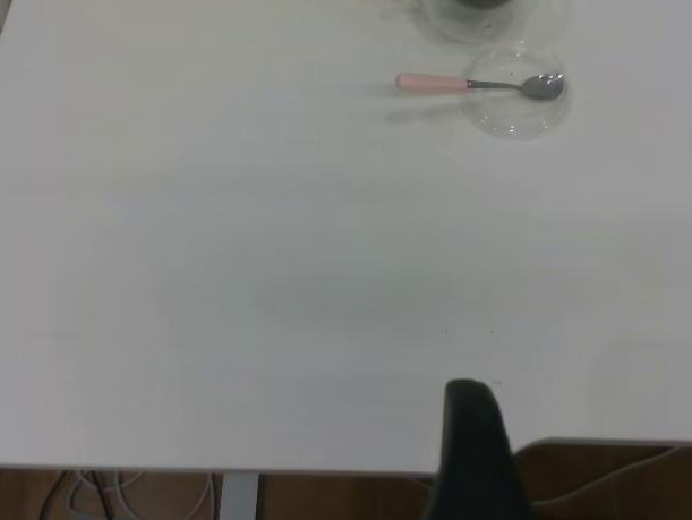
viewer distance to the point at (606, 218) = 20.7 in.
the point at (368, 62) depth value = 23.5 in.
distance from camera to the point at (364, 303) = 19.6 in.
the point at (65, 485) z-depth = 51.7 in.
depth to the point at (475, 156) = 21.8 in.
